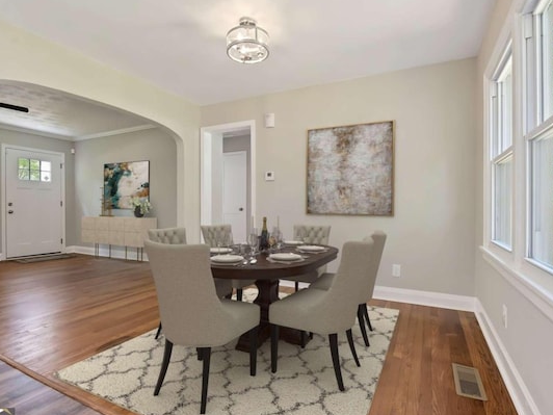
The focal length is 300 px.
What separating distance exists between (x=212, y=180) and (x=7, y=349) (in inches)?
124

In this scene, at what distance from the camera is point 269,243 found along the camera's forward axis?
8.28ft

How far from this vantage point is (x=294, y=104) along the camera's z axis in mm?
3982

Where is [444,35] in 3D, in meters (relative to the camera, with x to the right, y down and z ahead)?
(1.53, -1.56, 2.70)

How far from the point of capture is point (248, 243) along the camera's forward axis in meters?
2.59

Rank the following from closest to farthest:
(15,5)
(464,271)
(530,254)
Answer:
(530,254), (15,5), (464,271)

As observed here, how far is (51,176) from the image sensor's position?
6.64 metres

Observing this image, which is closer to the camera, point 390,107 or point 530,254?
point 530,254

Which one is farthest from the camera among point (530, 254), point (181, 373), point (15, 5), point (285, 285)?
point (285, 285)

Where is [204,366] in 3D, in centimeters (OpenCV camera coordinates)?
(-38, 83, 158)

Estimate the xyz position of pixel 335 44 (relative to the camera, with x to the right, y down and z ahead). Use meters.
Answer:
(0.56, -1.56, 2.86)

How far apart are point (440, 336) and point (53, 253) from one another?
7.44 meters

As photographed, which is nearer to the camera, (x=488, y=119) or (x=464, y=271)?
(x=488, y=119)

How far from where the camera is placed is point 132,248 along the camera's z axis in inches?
237

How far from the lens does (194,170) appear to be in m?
4.68

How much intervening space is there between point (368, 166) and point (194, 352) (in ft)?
8.61

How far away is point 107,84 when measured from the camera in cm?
341

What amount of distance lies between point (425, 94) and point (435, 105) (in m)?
0.17

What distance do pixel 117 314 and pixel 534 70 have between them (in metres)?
3.75

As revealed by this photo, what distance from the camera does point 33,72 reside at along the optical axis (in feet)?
9.12

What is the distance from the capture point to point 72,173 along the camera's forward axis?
6.96m

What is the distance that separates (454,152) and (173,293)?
306cm

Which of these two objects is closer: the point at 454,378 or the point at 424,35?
the point at 454,378
